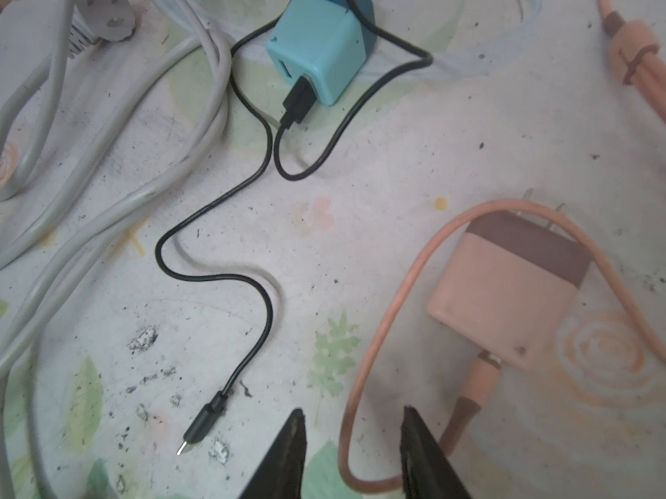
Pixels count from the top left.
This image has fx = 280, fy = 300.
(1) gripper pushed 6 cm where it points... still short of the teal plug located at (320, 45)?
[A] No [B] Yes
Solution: B
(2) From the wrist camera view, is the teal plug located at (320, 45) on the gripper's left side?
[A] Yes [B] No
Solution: A
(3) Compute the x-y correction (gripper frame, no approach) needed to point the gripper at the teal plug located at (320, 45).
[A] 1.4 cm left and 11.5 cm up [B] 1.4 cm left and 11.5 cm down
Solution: A
